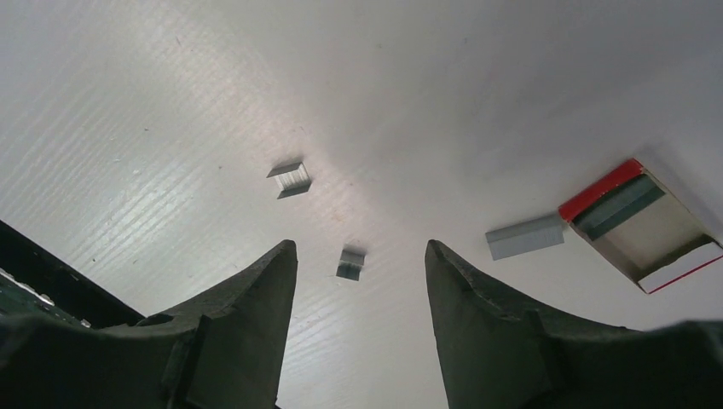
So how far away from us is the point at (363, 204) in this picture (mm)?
182mm
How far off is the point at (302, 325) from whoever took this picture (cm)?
23.4cm
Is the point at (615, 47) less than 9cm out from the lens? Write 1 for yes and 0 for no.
0
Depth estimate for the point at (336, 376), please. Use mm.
261mm
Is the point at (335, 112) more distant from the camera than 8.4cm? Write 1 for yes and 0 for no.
1
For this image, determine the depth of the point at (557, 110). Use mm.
149mm
